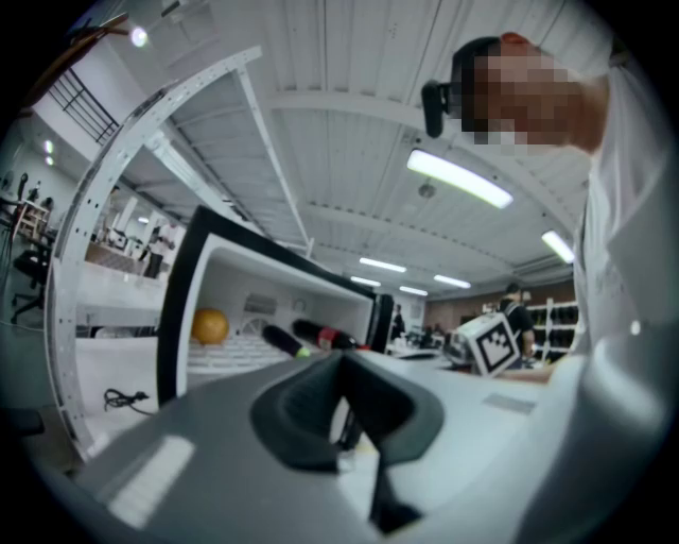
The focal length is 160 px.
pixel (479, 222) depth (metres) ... 2.05
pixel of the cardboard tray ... can't see any cardboard tray
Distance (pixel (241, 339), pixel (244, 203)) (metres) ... 1.37
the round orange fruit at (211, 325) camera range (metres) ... 0.21
